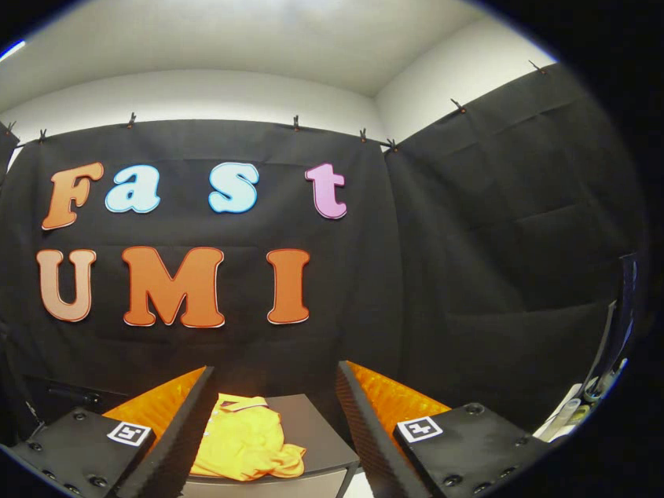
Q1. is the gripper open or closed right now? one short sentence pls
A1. The gripper is open, with a wide gap between its two fingers.

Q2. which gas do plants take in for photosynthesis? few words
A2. Carbon dioxide

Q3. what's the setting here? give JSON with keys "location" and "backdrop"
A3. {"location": "indoors", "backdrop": "black fabric hung with clips"}

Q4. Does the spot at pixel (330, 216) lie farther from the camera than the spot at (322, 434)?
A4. Yes

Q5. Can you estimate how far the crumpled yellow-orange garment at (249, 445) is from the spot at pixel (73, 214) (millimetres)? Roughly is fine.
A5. That's roughly 1149 millimeters.

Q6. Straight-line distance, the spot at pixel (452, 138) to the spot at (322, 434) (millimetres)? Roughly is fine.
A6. I'd say 1379 millimeters.

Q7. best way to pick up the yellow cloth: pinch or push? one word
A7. Pinch

